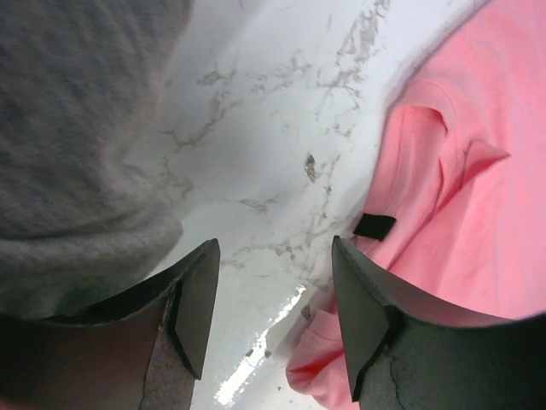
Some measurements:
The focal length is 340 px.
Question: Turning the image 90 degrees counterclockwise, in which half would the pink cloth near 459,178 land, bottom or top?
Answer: top

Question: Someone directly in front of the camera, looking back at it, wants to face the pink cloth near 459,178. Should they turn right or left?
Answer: left

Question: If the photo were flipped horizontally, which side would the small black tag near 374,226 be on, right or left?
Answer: left

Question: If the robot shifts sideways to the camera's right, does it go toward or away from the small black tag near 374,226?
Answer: toward

